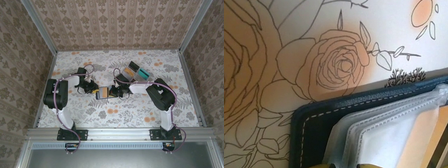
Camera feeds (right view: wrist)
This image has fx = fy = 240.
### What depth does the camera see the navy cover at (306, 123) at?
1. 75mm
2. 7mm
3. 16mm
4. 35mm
1. 75mm

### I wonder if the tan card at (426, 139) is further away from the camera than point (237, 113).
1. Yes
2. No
1. Yes

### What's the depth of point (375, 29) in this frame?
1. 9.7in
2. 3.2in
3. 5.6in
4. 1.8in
2. 3.2in

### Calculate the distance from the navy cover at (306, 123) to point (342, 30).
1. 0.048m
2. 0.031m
2. 0.031m

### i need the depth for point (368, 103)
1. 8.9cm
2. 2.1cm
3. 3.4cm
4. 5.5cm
1. 8.9cm

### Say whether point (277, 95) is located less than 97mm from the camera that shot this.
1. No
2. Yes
2. Yes

